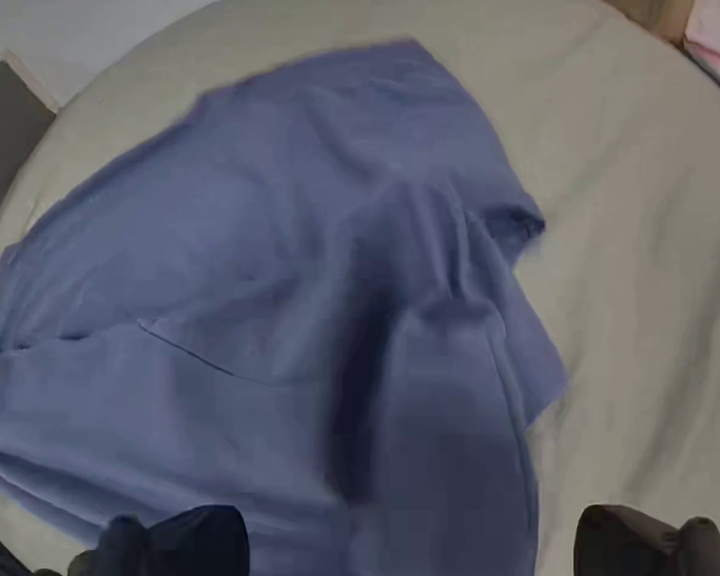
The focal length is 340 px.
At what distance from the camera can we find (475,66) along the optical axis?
0.236 metres

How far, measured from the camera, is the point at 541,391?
128 millimetres

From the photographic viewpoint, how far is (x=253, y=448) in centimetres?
17.9

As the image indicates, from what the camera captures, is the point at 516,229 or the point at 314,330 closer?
the point at 516,229

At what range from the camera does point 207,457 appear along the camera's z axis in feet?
0.600

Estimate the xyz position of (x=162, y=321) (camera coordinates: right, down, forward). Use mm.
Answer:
(-148, 18, 231)

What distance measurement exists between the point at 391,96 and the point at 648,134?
0.203 metres

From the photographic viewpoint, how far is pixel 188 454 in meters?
0.186

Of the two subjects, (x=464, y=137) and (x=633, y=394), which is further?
(x=464, y=137)

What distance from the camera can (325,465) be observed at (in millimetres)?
167

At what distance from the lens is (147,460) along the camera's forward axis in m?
0.188

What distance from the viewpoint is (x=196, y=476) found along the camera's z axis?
7.05 inches

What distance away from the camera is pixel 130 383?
21.3 centimetres

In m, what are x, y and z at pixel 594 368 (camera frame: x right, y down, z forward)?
(0.104, 0.032, 0.125)

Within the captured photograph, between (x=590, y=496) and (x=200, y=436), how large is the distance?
219 mm

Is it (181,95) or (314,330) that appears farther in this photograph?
(181,95)

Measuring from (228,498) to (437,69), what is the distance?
33.5cm

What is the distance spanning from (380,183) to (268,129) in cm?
9.3

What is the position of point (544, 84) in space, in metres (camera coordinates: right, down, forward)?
(0.133, -0.167, 0.215)

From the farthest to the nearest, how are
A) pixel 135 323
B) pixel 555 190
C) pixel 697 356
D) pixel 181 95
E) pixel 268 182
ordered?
pixel 181 95
pixel 135 323
pixel 268 182
pixel 555 190
pixel 697 356

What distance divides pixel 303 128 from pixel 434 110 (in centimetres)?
10.1

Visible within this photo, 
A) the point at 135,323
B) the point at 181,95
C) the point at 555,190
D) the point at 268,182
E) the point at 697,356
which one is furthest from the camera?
the point at 181,95
